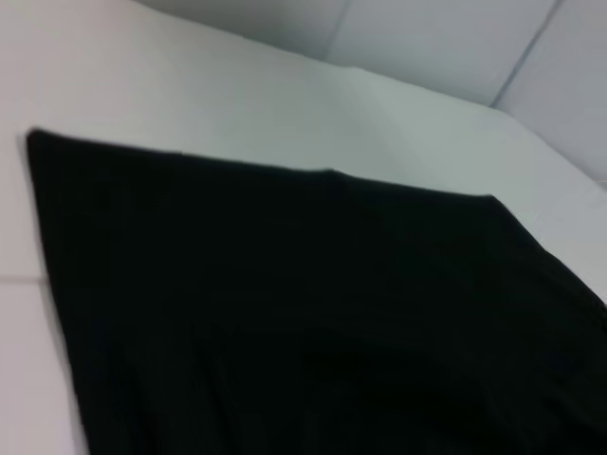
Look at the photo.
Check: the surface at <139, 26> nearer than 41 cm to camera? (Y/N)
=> N
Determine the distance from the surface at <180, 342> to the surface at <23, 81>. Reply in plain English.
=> I get 29.9 cm.
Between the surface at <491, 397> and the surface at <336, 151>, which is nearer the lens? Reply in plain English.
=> That would be the surface at <491, 397>.
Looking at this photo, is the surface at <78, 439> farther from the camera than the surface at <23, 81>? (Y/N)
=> N
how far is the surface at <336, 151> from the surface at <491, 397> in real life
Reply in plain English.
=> Close to 32.5 cm.
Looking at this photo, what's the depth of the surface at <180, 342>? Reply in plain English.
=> The depth is 30.0 cm.
